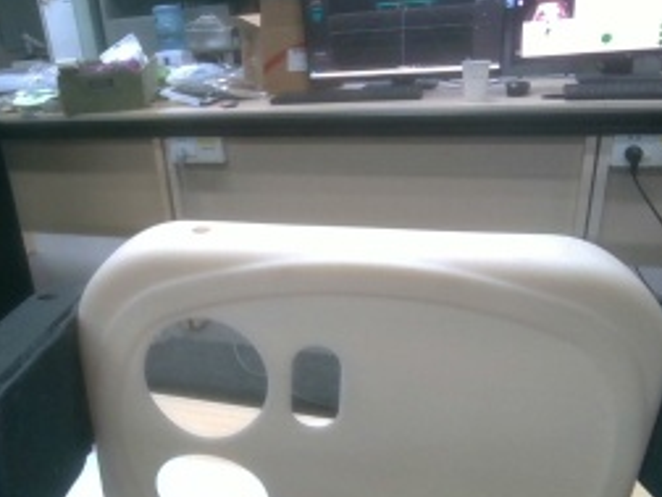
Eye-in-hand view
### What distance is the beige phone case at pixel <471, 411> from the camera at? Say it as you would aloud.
Seventy-nine millimetres.

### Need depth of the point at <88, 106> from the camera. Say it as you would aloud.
One thousand six hundred eighty-two millimetres.

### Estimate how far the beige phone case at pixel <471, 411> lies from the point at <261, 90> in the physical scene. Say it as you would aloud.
One thousand eight hundred sixty-one millimetres.

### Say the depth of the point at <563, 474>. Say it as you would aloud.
Eighty millimetres.

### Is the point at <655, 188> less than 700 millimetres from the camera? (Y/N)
N.

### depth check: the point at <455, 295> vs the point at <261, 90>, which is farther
The point at <261, 90>.

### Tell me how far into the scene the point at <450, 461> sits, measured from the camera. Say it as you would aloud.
Eighty-one millimetres.

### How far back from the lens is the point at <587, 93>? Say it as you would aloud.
One thousand four hundred ninety millimetres.

